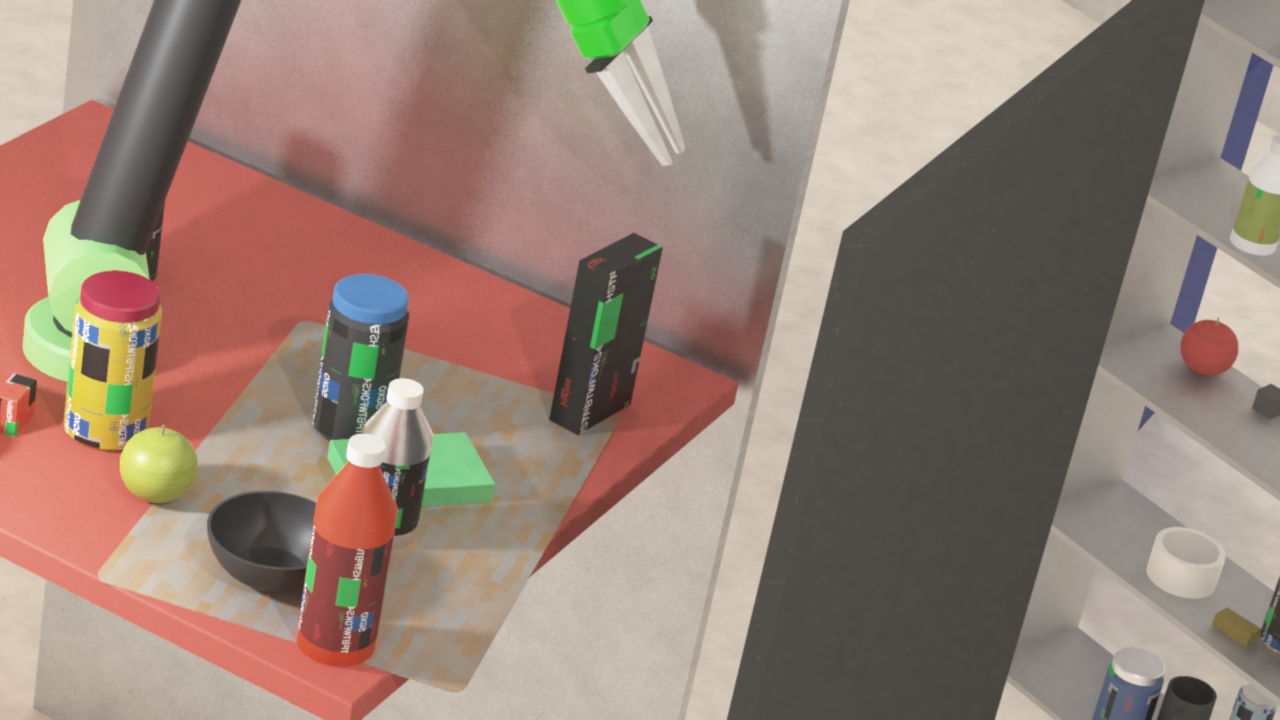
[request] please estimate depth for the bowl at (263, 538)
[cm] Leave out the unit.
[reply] 278
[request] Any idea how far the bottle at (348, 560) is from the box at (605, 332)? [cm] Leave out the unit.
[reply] 48
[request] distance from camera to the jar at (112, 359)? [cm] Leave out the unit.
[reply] 281
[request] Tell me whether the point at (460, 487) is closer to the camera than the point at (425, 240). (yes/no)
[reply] Yes
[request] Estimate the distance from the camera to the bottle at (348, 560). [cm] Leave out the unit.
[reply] 260
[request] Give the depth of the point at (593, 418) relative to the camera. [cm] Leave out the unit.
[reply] 304
